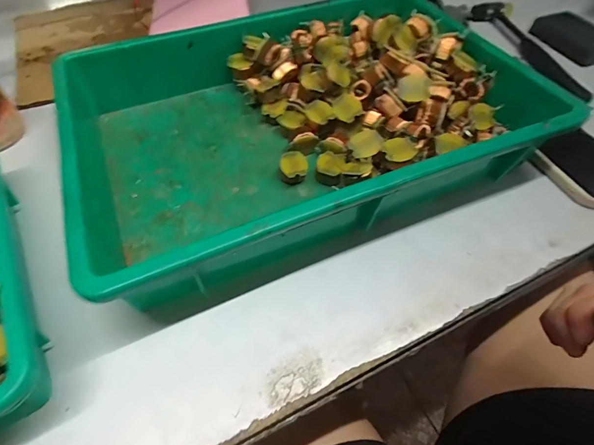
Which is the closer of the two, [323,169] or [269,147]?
[323,169]

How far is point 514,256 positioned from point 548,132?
0.358 ft

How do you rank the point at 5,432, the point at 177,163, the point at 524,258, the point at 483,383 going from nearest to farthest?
the point at 5,432
the point at 524,258
the point at 177,163
the point at 483,383

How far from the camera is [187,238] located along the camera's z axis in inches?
12.34

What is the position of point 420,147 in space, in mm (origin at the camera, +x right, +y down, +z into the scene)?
(117, -72, 342)

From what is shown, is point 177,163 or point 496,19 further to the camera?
point 496,19

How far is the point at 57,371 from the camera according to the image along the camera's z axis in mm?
249

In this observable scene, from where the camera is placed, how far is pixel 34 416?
9.10 inches

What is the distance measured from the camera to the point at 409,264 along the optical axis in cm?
31.5

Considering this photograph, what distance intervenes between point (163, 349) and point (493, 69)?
403mm

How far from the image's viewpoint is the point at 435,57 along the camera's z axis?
37.7cm

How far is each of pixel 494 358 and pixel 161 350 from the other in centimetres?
37.1

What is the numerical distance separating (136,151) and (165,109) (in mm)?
72

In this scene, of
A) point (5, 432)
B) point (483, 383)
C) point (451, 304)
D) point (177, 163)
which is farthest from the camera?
point (483, 383)

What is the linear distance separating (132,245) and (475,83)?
1.246 ft

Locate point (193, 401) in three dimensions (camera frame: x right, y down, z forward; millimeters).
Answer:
(-72, 123, 247)

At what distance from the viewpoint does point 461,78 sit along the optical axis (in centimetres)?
38.0

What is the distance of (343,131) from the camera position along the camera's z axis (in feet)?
1.23

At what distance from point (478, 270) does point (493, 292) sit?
0.86 inches

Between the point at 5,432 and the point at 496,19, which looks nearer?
the point at 5,432

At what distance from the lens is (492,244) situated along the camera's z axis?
1.097ft

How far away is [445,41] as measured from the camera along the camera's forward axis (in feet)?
1.25

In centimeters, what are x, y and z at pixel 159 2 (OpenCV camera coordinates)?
(-21.0, -33.5, 50.4)
